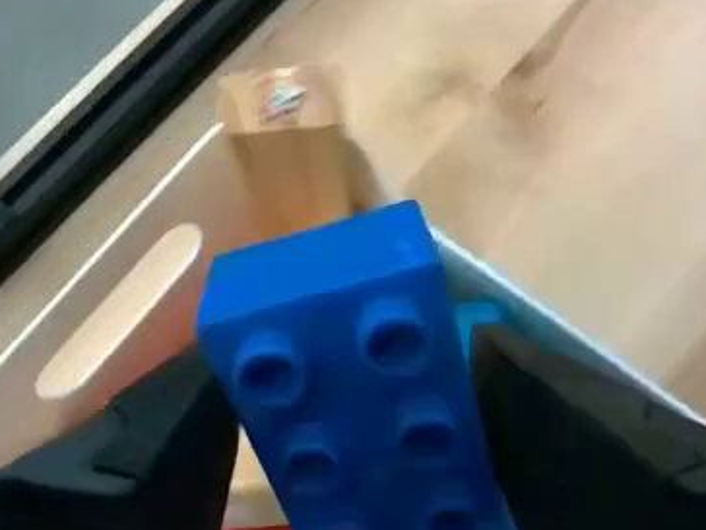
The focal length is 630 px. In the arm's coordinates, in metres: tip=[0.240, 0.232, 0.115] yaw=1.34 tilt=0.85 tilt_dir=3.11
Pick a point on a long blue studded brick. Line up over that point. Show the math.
Long blue studded brick: pixel (359, 398)
Going straight down, the gripper lands at: (355, 353)
Gap right in the picture ≈ 0.003 m
Gap up in the picture ≈ -0.013 m
Picture right, in the arm's axes = (cos(yaw), sin(yaw)) = (cos(1.34), sin(1.34)) = (0.229, 0.973)
Picture up, in the arm's axes = (-sin(yaw), cos(yaw)) = (-0.973, 0.229)
Move = gap right × picture right + gap up × picture up = 0.003 × (0.229, 0.973) + (-0.013) × (-0.973, 0.229) = (0.013, 0.000) m
New position = tip + move = (0.240, 0.232) + (0.013, 0.000) = (0.253, 0.232) m
Distance to move = √(0.013² + 0.000²) = 0.013 m
Lined up to begin with (within 0.02 m)? 0.013 < 0.02, so yes
